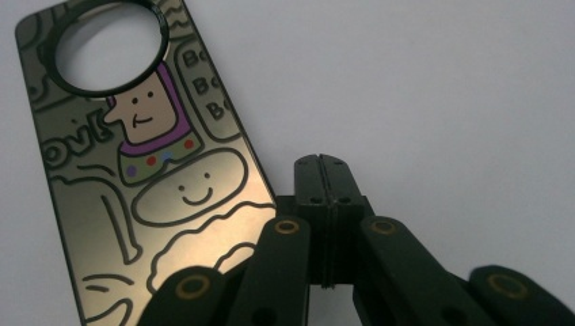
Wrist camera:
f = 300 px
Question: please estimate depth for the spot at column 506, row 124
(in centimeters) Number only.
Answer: 12.7

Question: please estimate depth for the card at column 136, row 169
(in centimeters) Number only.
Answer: 11.6

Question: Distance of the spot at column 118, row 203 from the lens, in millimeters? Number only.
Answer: 112

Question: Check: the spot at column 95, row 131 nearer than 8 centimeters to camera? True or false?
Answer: false

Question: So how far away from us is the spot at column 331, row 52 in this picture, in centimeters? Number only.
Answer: 14.1

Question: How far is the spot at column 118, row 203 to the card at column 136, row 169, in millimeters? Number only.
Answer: 14

